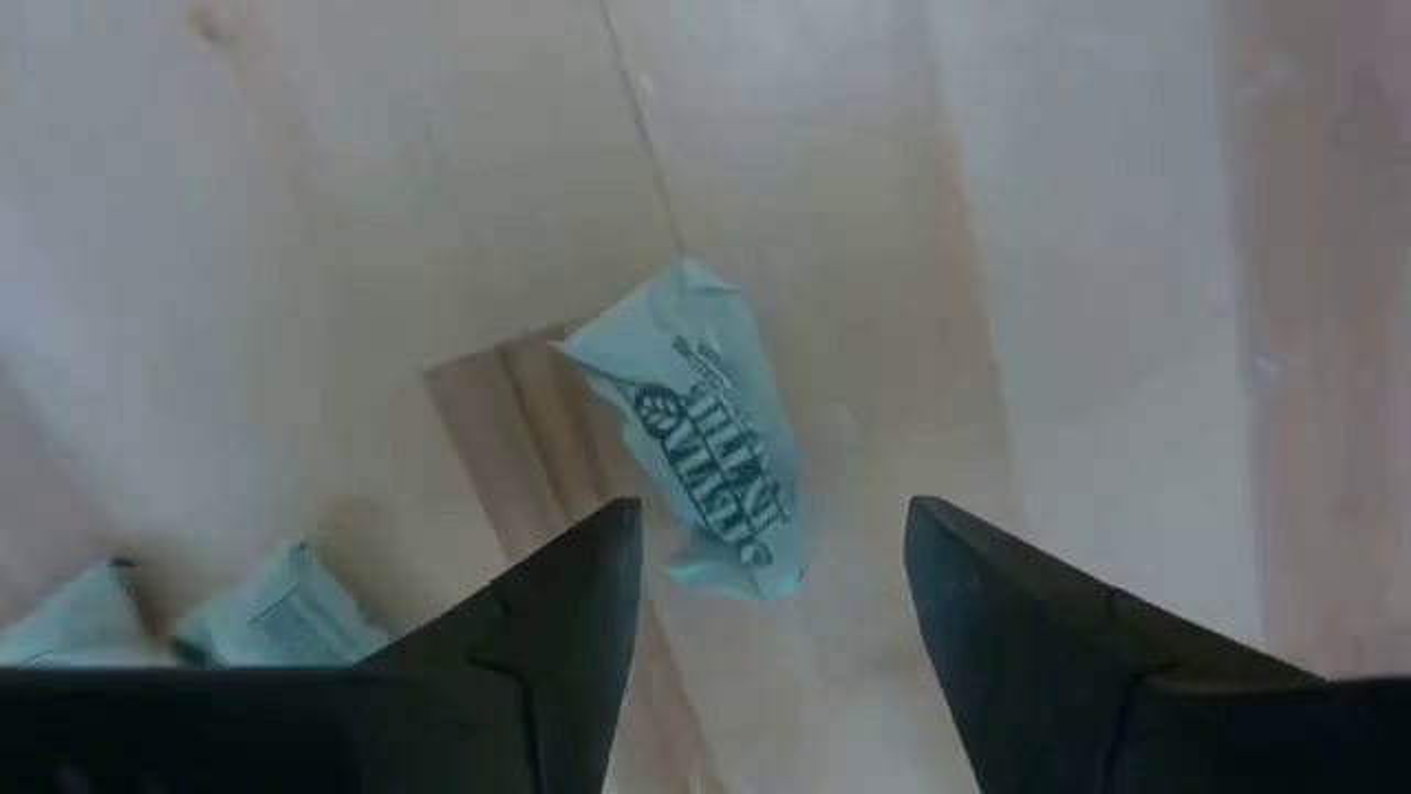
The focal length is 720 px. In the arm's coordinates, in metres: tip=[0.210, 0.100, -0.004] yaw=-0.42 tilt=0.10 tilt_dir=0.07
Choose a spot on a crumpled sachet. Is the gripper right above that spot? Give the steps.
Crumpled sachet: at (706, 442)
Where the gripper would land: (774, 520)
Gap right in the picture ≈ -0.010 m
Gap up in the picture ≈ 0.013 m
Picture right, in the arm's axes = (cos(yaw), sin(yaw)) = (cos(-0.42), sin(-0.42)) = (0.913, -0.408)
Picture up, in the arm's axes = (-sin(yaw), cos(yaw)) = (0.408, 0.913)
Move = gap right × picture right + gap up × picture up = -0.010 × (0.913, -0.408) + 0.013 × (0.408, 0.913) = (-0.004, 0.016) m
Target = tip + move = (0.210, 0.100) + (-0.004, 0.016) = (0.206, 0.116) m
Distance to move = √((-0.004)² + 0.016²) = 0.016 m
Lined up (within 0.02 m)? 0.016 < 0.02, so yes
